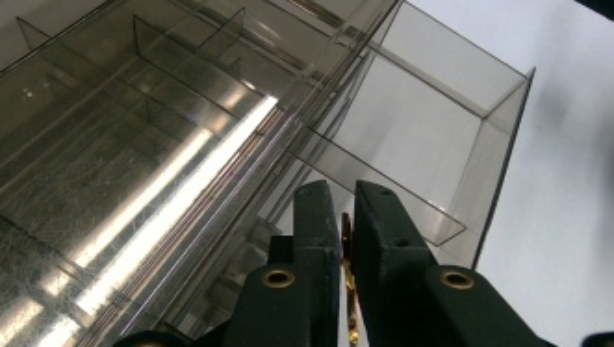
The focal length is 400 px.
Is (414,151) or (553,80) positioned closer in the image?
(414,151)

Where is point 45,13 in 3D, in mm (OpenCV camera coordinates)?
(-108, -66, 167)

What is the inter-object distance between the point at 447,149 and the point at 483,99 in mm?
104

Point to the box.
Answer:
(99, 153)

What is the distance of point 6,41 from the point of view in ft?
0.520

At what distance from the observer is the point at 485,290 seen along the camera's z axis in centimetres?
6.6

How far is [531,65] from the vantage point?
337mm

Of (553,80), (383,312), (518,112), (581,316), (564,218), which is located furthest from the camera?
(553,80)

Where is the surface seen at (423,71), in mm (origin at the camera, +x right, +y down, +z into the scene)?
(50, -44, 176)

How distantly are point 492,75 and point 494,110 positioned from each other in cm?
1.6

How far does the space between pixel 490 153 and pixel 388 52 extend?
0.203 feet

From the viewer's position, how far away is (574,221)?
266 millimetres

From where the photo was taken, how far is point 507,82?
0.162 m

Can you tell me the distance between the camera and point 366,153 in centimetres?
25.8

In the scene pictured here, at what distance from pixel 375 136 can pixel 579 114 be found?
18.2 centimetres

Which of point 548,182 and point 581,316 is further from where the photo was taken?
point 548,182

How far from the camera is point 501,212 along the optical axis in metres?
0.255

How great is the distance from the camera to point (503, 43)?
34.3 cm
